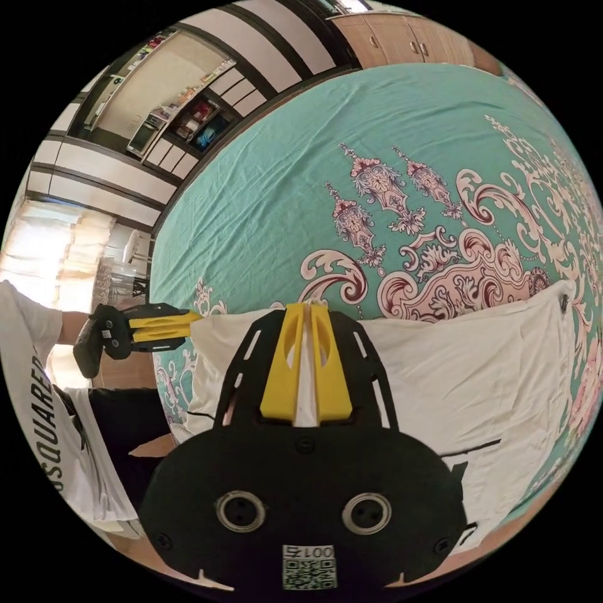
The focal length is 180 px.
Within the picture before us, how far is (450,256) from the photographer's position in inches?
5.30

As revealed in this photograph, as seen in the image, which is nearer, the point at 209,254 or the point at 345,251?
the point at 345,251

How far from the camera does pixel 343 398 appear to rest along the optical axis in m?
0.063

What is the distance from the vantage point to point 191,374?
299 millimetres

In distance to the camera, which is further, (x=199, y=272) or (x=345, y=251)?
(x=199, y=272)

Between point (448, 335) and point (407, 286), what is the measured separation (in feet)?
0.197

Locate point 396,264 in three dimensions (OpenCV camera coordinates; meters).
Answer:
(0.093, -0.044, 0.159)

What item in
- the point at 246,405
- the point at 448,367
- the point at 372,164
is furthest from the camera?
the point at 372,164

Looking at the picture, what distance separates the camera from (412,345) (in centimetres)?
13.9

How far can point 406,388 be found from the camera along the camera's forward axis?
138 mm

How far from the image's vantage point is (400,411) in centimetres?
13.7

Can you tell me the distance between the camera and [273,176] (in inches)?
9.63

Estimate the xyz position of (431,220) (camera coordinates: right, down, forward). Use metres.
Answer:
(0.136, -0.093, 0.144)

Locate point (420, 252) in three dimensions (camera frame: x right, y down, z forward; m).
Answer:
(0.118, -0.056, 0.149)

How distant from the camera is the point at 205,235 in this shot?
1.043 feet

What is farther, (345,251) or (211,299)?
(211,299)

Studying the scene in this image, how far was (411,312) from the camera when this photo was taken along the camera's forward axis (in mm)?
148

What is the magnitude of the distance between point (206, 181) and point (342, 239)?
44.9 centimetres

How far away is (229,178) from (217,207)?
0.252 feet

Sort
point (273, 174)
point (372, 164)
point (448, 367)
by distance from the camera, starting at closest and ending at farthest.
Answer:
point (448, 367) < point (372, 164) < point (273, 174)

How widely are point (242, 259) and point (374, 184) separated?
212mm

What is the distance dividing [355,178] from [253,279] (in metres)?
0.195

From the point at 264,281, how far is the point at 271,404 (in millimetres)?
189
